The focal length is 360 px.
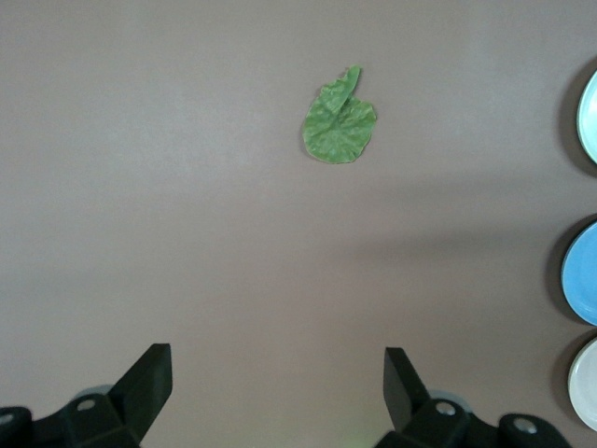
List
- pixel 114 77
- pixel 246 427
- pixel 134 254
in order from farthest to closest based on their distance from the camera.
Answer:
pixel 246 427
pixel 134 254
pixel 114 77

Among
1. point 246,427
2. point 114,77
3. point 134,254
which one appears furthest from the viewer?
point 246,427

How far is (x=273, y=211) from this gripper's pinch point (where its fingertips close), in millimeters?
437

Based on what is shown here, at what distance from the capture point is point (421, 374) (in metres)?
0.634

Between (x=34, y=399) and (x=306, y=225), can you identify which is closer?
(x=306, y=225)

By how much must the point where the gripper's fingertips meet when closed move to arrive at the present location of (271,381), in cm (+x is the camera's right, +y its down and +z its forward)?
(-4.3, 21.2, 48.1)

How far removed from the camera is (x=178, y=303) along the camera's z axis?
62.5 cm

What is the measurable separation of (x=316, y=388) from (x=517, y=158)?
511mm

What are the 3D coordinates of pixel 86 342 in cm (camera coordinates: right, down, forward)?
(-38.7, 20.5, 64.5)

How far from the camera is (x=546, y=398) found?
63.6 cm

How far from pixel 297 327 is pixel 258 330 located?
6.7 centimetres

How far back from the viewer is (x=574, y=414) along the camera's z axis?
64.1cm

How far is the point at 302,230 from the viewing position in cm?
59.5

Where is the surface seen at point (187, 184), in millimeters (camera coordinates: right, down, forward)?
(-185, -71, 587)

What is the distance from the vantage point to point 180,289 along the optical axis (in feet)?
2.036

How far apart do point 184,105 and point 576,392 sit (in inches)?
32.02

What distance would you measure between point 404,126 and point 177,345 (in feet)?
1.752

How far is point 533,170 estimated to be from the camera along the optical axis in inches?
22.27

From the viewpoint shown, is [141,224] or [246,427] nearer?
[141,224]

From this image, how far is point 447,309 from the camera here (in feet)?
2.006

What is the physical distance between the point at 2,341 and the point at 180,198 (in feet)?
1.411

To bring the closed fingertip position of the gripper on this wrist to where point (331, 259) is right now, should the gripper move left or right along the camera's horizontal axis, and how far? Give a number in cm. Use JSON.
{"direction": "right", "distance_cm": 6.0}

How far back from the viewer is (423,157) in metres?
0.568

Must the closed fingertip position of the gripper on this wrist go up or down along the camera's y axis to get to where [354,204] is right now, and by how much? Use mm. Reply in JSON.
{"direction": "up", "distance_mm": 100}

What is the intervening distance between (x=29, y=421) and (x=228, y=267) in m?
0.506

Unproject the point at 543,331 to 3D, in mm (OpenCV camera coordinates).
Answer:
(414, 178, 614)

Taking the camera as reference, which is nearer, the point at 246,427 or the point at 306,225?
the point at 306,225
